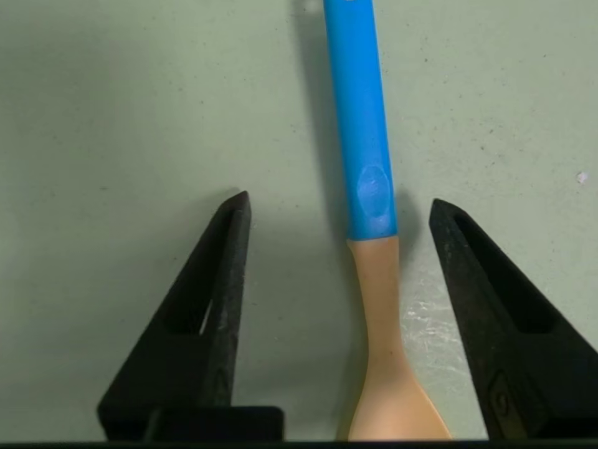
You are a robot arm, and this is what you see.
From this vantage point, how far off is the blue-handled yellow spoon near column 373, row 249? 0.120 m.
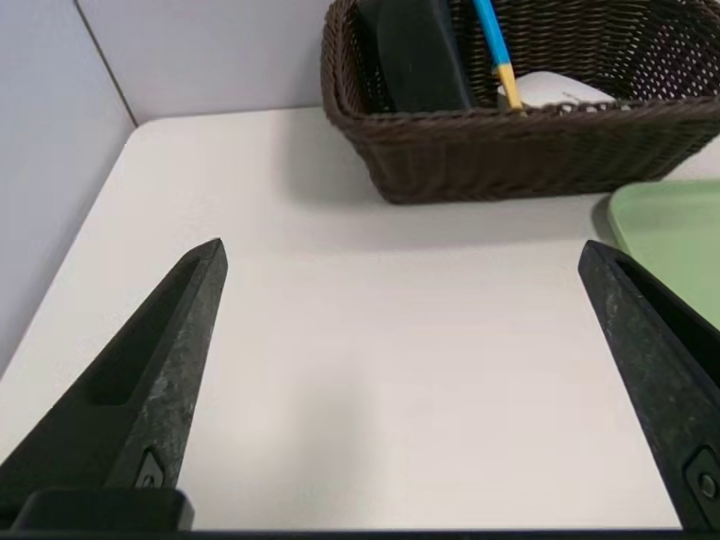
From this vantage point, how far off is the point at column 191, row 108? 0.509 m.
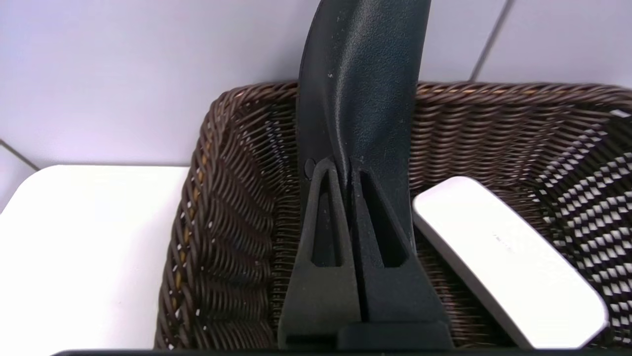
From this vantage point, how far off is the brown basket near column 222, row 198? 0.195 m.
